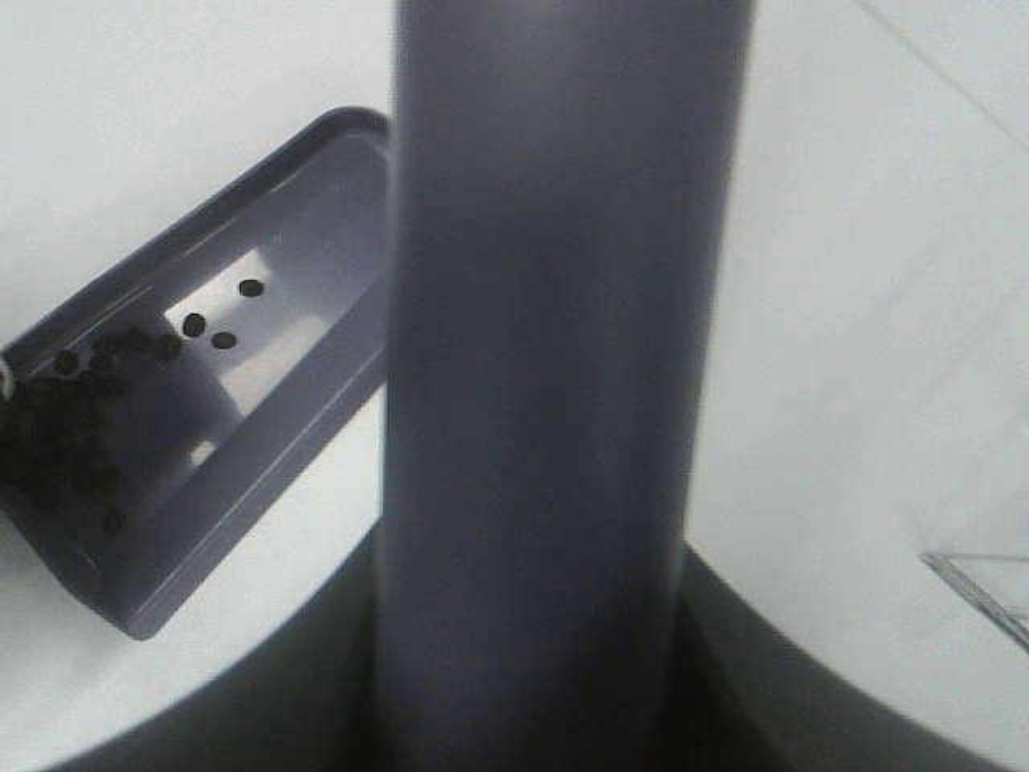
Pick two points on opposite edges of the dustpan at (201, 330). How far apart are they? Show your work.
Real size ≈ 11.3 cm
Edges: (123, 260), (326, 444)
Size in pixels = √((326 − 123)² + (444 − 260)²) = 274 px
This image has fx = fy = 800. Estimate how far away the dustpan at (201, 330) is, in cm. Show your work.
Depth = focal length × real size ÷ size in pixels = 800 × 11.3 ÷ 274 = 33.0 cm
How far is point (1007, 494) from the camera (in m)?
0.34
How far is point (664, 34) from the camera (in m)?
0.07
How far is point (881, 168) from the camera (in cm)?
36.3
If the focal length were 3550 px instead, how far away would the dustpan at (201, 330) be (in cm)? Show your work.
Depth = focal length × real size ÷ size in pixels = 3550 × 11.3 ÷ 274 = 146.4 cm
